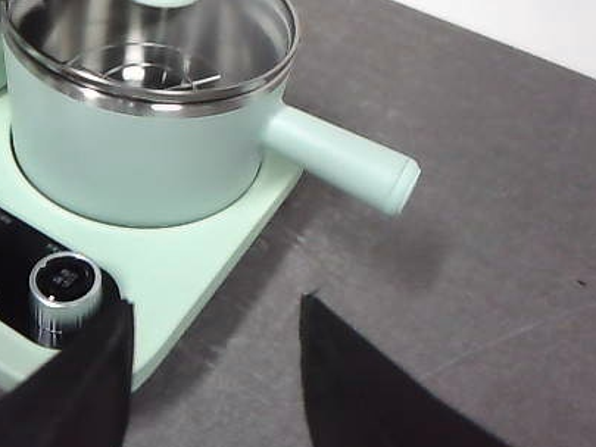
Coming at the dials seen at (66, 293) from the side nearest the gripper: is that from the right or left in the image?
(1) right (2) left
(1) right
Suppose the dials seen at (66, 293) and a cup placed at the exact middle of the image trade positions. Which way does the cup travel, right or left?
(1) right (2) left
(2) left
